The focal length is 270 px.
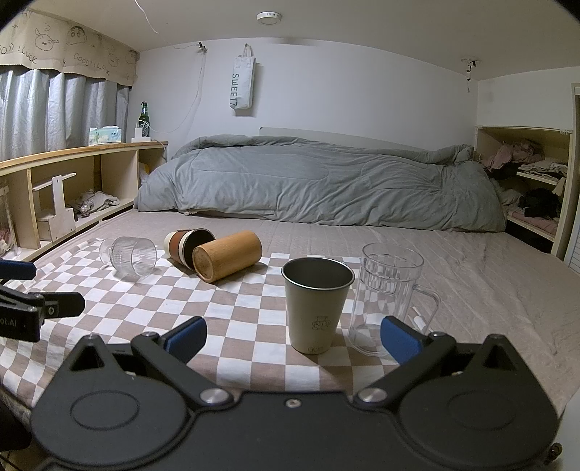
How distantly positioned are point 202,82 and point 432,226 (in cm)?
145.2

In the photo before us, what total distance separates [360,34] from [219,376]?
1.565m

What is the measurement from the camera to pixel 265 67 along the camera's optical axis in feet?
4.080

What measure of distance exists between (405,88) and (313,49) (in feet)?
1.896

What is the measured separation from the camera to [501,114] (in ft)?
3.588

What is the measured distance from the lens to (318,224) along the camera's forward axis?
1.119 m

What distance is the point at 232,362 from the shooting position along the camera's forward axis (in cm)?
29.1

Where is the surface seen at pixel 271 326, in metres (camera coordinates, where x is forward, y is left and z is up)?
(0.362, 0.035, -0.103)

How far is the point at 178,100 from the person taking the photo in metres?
1.288

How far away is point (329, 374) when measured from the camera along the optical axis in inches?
11.30

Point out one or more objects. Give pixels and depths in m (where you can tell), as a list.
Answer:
- checkered cloth (236, 311): 0.386 m
- ribbed stemmed glass (131, 255)
- clear handled mug (388, 297)
- wooden cup (228, 255): 0.457 m
- cream-and-brown cup (187, 244): 0.463 m
- cream metal cup (315, 304): 0.277 m

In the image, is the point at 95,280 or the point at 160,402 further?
the point at 95,280

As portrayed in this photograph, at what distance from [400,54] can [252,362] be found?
1718 mm

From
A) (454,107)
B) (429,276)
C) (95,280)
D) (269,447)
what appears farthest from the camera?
(454,107)

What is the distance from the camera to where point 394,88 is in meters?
1.290

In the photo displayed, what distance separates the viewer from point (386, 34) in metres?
1.001

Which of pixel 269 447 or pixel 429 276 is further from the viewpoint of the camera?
pixel 429 276

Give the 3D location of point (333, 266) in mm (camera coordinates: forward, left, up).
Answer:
(330, -45, -19)
